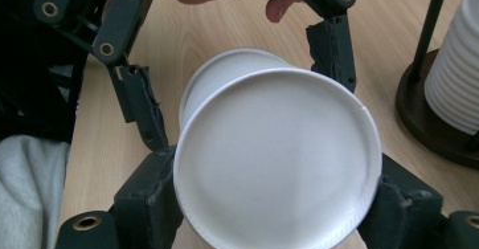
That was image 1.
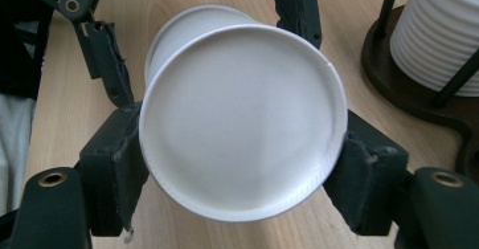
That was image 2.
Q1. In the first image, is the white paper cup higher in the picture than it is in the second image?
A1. no

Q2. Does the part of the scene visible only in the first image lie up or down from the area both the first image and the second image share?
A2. up

